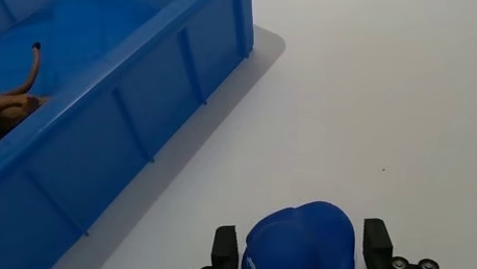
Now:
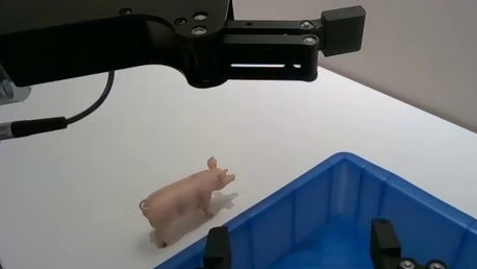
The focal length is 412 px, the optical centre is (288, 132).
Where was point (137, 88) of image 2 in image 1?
out of view
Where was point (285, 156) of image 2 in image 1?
out of view
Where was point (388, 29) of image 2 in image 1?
out of view
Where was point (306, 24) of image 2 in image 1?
out of view
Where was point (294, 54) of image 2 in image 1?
out of view
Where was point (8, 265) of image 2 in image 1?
out of view
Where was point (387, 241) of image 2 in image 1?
on the gripper
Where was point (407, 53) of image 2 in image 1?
out of view
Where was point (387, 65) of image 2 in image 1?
out of view
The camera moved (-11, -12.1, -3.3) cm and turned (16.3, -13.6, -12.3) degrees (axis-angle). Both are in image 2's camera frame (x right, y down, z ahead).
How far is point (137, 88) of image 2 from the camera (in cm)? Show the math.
In image 1: out of view, so can't triangulate
Estimated depth ≈ 62.7 cm
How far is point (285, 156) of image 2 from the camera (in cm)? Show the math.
In image 1: out of view, so can't triangulate
Estimated depth ≈ 48.8 cm
